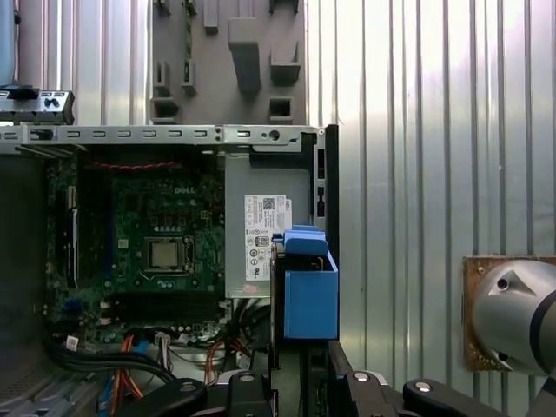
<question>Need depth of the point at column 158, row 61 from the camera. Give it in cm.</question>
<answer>44.6cm.</answer>
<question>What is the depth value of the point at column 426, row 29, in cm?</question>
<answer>The depth is 48.2cm.</answer>
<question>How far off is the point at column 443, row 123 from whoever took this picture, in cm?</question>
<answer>Close to 48.0cm.</answer>
